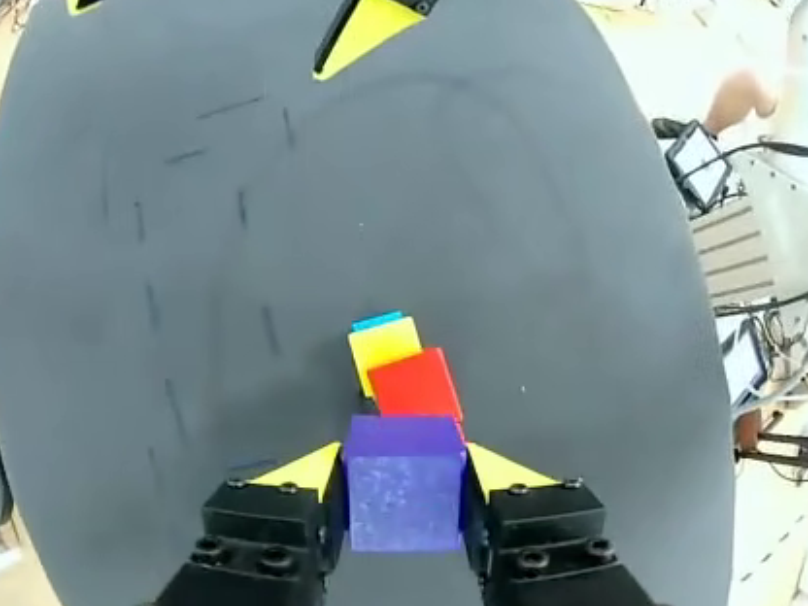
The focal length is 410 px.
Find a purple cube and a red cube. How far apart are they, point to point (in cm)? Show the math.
Purple cube: pixel (403, 461), depth ≈ 9.7 cm
Red cube: pixel (414, 383), depth ≈ 15.4 cm
Difference across the image ≈ 0.9 cm
Depth difference = 15.4 - 9.7 = 5.7 cm
Total distance = √(difference across the image² + depth difference²) = √(0.9² + 5.7²) = 5.8 cm
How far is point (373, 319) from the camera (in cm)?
25.8
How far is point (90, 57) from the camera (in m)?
0.277
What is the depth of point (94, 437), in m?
0.233
